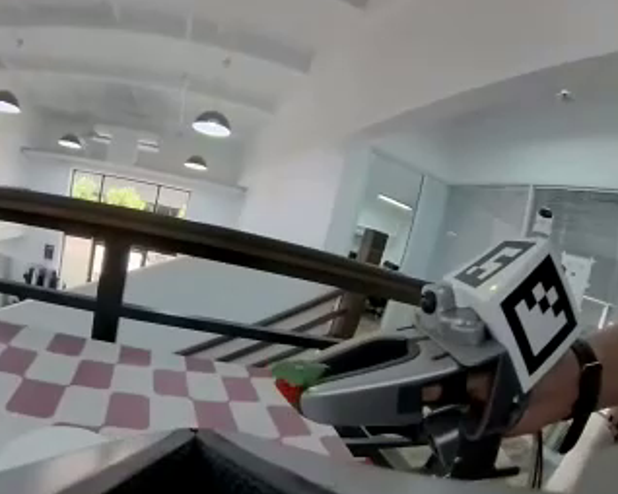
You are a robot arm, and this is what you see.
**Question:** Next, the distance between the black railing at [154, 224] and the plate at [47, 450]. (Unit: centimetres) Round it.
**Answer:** 46 cm.

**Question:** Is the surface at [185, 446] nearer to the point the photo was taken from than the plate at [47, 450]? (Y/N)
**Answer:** Y.

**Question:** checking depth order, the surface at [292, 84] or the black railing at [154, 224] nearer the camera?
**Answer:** The black railing at [154, 224].

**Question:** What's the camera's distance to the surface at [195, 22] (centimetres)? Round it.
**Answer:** 319 cm.

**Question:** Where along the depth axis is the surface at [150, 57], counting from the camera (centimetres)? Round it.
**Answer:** 365 cm.

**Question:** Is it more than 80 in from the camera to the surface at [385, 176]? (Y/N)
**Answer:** Y.

